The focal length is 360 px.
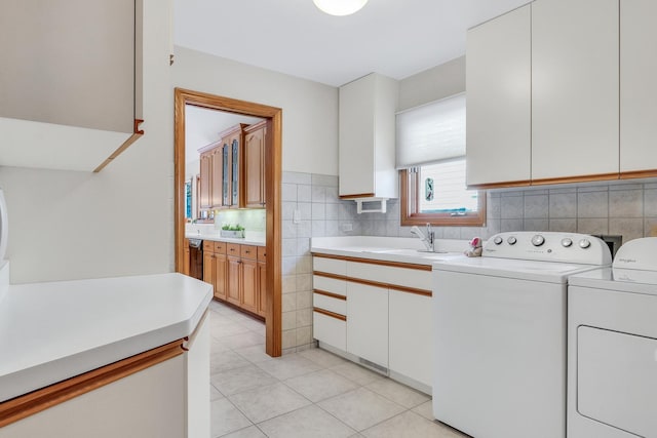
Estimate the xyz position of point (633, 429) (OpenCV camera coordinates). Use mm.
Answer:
(1130, 778, 1345)

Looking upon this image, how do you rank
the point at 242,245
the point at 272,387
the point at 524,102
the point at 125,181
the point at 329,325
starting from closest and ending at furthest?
the point at 125,181 < the point at 524,102 < the point at 272,387 < the point at 329,325 < the point at 242,245

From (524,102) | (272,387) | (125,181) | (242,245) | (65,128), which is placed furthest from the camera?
(242,245)

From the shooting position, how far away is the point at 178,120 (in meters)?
2.58

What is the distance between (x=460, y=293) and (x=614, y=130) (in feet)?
3.56

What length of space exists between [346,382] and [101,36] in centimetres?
244

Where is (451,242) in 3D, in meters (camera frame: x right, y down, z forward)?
(0.95, 0.18, 2.82)

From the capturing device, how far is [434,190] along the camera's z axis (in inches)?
121

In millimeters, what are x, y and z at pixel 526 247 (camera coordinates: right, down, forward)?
(1159, 169, 2133)

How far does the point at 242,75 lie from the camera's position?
2.94 meters

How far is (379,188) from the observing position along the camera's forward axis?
313cm

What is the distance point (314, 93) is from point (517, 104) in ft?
5.91

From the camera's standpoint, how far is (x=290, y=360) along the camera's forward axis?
9.81 ft

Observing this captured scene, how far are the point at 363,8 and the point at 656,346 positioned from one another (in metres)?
2.14

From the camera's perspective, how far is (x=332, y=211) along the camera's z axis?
3.44m

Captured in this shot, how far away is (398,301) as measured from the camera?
2488 millimetres

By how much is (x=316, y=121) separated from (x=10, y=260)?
8.43 ft

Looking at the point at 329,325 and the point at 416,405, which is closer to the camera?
the point at 416,405

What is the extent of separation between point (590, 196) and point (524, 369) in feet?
3.72

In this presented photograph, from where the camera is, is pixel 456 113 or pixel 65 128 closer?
pixel 65 128

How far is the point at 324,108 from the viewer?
3408mm

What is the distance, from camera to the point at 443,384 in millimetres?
1998

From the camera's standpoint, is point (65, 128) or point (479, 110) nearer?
point (65, 128)
